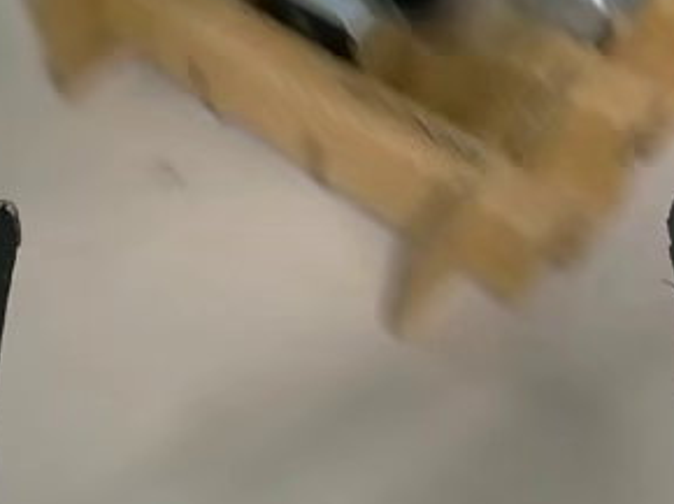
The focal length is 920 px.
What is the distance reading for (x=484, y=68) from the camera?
0.250m

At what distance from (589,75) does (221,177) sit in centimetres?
10.7

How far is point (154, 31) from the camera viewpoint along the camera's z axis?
0.880 feet

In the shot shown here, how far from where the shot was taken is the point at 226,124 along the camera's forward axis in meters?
0.283

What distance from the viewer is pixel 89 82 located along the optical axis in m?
0.293

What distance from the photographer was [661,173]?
0.273 m

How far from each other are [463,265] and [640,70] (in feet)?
0.244

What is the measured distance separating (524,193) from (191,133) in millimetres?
108

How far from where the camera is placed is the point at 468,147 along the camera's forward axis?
0.773 feet

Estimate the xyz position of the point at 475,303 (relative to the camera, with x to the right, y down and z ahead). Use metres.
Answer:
(0.036, 0.013, 0.251)

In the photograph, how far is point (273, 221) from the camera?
10.46 inches

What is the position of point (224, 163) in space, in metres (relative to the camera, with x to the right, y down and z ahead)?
(-0.034, -0.027, 0.276)

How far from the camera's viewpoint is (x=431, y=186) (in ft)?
0.755

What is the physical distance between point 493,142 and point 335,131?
0.044 metres

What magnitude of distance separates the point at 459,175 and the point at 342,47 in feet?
0.166

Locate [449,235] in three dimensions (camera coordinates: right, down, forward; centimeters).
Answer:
(2.7, -0.4, 22.5)

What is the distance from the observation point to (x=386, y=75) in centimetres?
25.4
